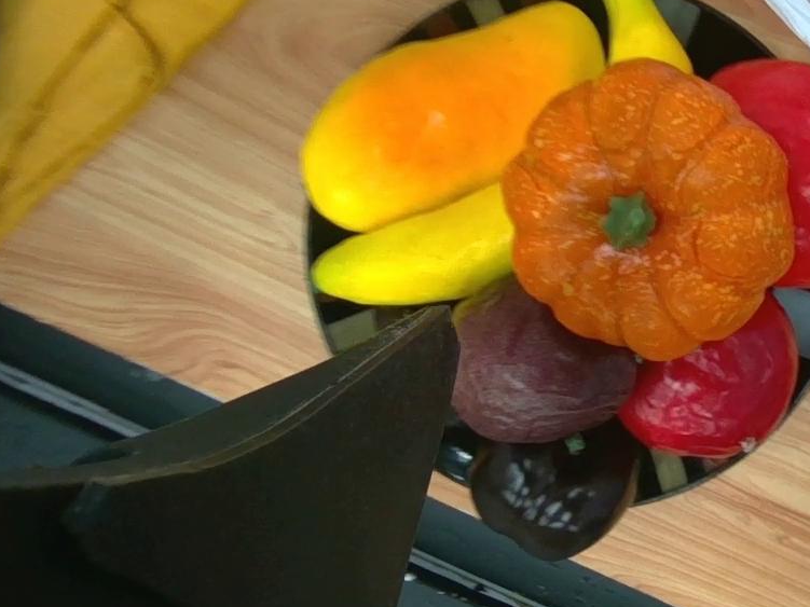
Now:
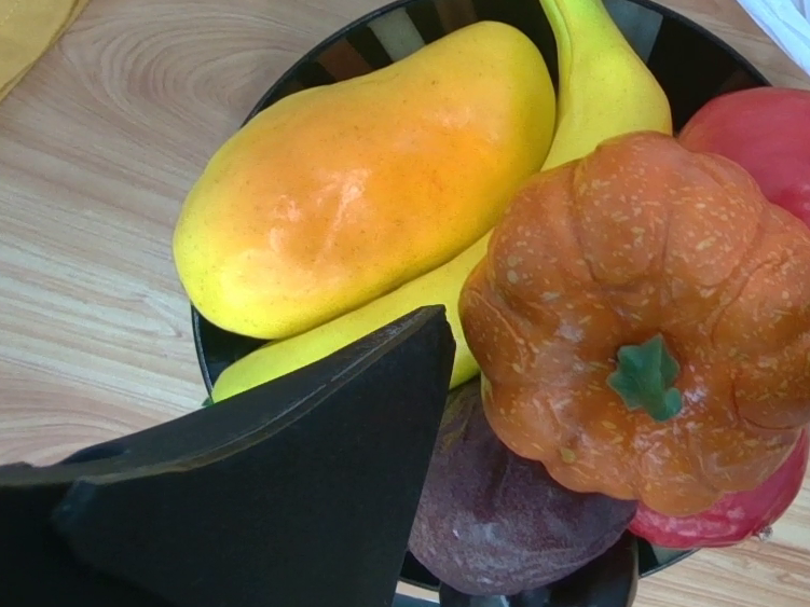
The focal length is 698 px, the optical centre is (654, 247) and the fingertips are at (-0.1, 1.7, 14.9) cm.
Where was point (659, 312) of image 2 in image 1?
[641, 172]
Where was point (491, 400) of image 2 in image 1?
[516, 245]
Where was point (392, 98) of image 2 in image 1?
[475, 49]
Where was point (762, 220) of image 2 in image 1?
[728, 115]
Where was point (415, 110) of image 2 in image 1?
[492, 59]
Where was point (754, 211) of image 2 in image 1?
[722, 107]
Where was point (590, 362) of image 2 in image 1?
[589, 212]
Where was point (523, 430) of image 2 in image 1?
[536, 266]
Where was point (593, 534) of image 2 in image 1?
[591, 390]
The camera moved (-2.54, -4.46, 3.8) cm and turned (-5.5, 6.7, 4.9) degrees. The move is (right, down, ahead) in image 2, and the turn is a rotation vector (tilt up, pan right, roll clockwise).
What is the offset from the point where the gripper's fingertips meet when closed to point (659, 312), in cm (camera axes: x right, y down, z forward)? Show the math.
In image 1: (641, 172)
Lens distortion: small
Without the rotation = (641, 172) rotated by (5.5, -6.7, -4.9) degrees = (549, 107)
Disparity in y = 107 − 312 = -205 px
Pixels from centre = 107 − 247 = -140 px
Depth = (focal length × move down − pixels from centre × move ahead) / disparity = (698 × (-4.46) − (-140) × 3.8) / (-205) = (-3113.08 − (-532)) / (-205) = -2581.08 / (-205) = 12.6 cm
Right of the camera = (x − centre x) × depth / focal length = (659 − 654) × 12.6 / 698 = 0.1 cm
Down from the camera = (y − centre y) × depth / focal length = (312 − 247) × 12.6 / 698 = 1.2 cm
From the fingertips = (right, down, depth) − fingertips = (0.1, 1.2, 12.6) − (-0.1, 1.7, 14.9) = (0.2, -0.5, -2.3) cm
If I closed now, would that point be between the fingertips? no
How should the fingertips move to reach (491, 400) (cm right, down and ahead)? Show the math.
In image 1: (516, 245)
Lens distortion: small
Without the rotation = (516, 245) rotated by (5.5, -6.7, -4.9) degrees = (425, 192)
Disparity in y = 192 − 400 = -208 px
Pixels from centre = 192 − 247 = -55 px
Depth = (focal length × move down − pixels from centre × move ahead) / disparity = (698 × (-4.46) − (-55) × 3.8) / (-208) = (-3113.08 − (-209)) / (-208) = -2904.08 / (-208) = 14.0 cm
Right of the camera = (x − centre x) × depth / focal length = (491 − 654) × 14.0 / 698 = -3.3 cm
Down from the camera = (y − centre y) × depth / focal length = (400 − 247) × 14.0 / 698 = 3.1 cm
From the fingertips = (right, down, depth) − fingertips = (-3.3, 3.1, 14.0) − (-0.1, 1.7, 14.9) = (-3.2, 1.4, -0.9) cm
If I closed now, would that point be between the fingertips? maybe
